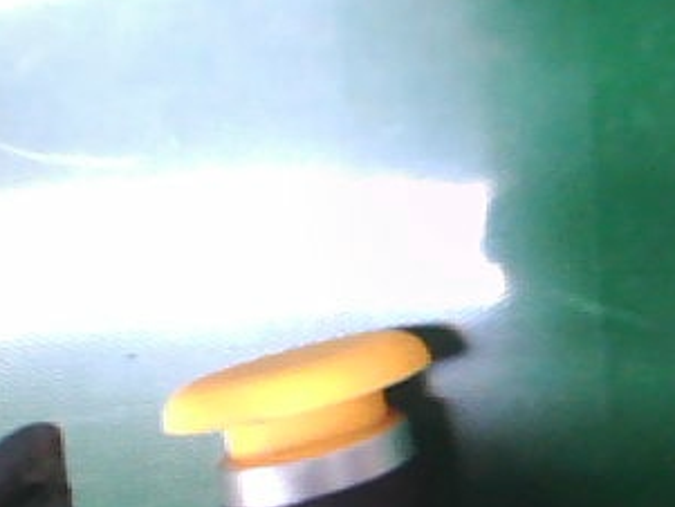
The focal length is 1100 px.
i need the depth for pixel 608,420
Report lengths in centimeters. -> approximately 17.3 cm
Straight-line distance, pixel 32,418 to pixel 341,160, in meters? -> approximately 0.068 m
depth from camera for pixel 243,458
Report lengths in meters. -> approximately 0.162 m
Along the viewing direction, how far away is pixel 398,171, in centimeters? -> approximately 18.0 cm
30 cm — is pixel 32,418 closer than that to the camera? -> yes
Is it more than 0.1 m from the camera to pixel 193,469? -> yes
